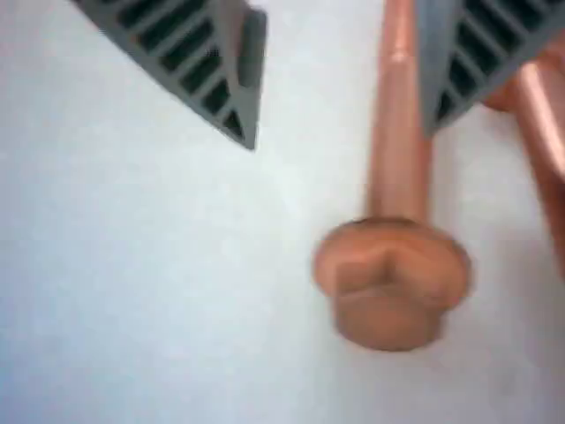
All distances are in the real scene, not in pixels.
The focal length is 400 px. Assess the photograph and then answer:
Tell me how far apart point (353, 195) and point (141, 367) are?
0.506 ft

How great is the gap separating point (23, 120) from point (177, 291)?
94mm

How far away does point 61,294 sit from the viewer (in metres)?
0.19

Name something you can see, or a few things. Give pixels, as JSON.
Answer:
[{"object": "copper bolt", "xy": [393, 203]}]

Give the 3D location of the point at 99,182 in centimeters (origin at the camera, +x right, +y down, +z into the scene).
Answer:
(-6.9, -1.1, 15.1)

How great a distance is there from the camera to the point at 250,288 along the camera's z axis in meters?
0.19

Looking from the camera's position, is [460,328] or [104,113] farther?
[460,328]

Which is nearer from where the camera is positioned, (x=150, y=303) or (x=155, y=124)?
(x=155, y=124)

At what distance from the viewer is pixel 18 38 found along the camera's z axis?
0.12 m

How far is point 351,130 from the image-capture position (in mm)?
142

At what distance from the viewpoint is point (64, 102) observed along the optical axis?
13.3cm

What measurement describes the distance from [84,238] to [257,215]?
73 mm

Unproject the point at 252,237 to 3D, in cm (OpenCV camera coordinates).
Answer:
(-1.3, 1.0, 17.0)

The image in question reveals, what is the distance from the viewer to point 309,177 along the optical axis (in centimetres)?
15.3

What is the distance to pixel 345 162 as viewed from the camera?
14.9cm

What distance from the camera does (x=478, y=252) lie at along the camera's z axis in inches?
7.00

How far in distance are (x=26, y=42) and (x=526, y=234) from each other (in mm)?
200
